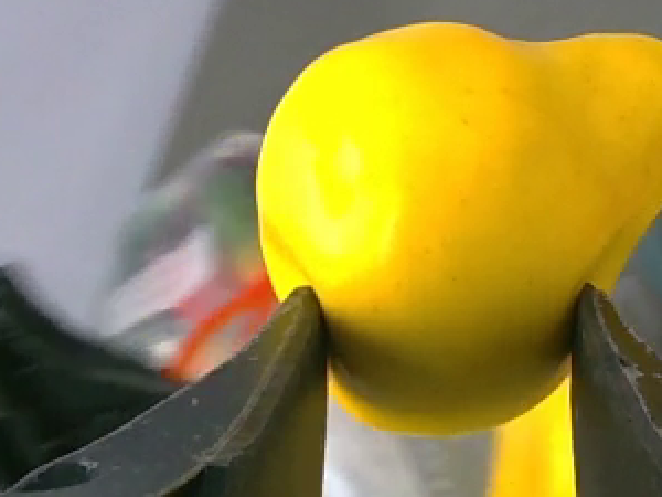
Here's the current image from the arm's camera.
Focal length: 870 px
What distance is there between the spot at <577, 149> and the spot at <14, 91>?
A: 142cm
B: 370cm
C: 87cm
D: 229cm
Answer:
C
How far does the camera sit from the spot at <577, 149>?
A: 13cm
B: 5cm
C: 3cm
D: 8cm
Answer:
A
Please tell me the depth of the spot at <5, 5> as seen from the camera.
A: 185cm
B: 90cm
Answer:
B
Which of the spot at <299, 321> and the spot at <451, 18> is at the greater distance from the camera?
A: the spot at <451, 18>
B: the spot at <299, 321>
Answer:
A
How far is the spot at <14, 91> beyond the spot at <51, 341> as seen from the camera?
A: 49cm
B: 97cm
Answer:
A
